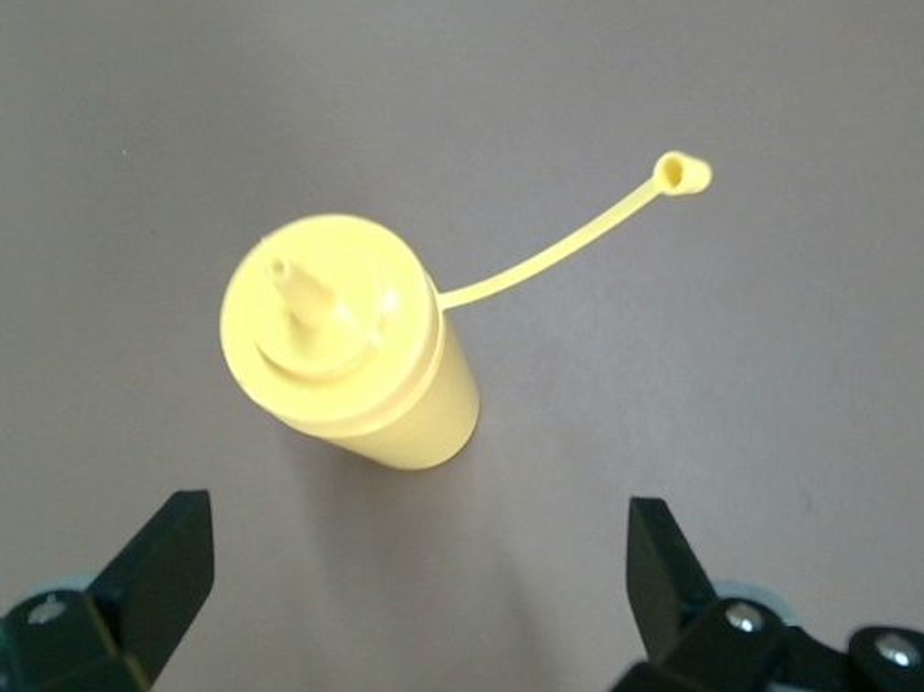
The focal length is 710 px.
Operator: Is the gripper's aim off the yellow squeeze bottle by no more than 20 millimetres? (yes/no)
Robot: no
Operator: Estimate depth: the yellow squeeze bottle.
Robot: 184 millimetres
